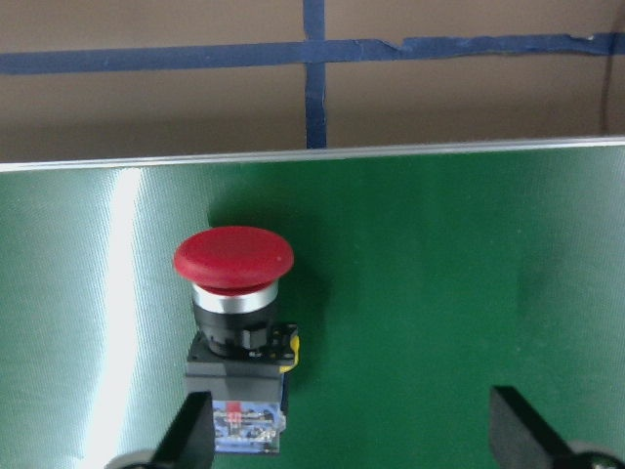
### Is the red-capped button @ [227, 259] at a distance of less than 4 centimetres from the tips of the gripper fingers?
no

